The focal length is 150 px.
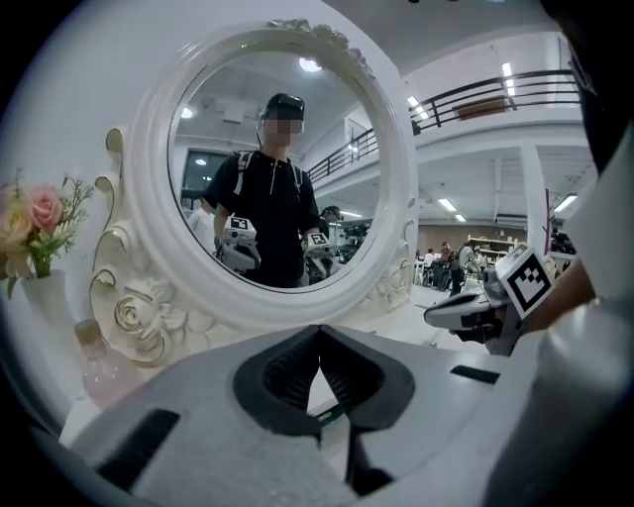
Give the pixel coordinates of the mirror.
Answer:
[287,178]

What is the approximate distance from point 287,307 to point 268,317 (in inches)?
1.19

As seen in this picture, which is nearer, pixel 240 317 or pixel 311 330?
pixel 311 330

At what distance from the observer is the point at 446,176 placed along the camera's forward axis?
2212mm

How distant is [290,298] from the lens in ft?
0.725

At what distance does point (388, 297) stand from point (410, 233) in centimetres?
19.3

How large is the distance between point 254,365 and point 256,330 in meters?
0.152

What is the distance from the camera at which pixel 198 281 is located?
0.143 m

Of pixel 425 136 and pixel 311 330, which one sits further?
pixel 425 136

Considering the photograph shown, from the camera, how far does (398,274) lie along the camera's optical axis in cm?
34.6

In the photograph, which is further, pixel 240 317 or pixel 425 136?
pixel 425 136

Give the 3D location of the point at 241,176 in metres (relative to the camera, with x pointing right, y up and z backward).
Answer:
(-0.313, 0.315, -0.546)

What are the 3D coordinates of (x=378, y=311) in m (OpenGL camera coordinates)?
(0.158, -0.151, -0.348)

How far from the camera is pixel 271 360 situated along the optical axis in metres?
0.060

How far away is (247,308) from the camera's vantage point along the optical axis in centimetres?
17.4

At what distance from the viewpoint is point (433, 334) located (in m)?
0.263

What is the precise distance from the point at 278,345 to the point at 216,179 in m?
0.693

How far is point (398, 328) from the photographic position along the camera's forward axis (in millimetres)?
303
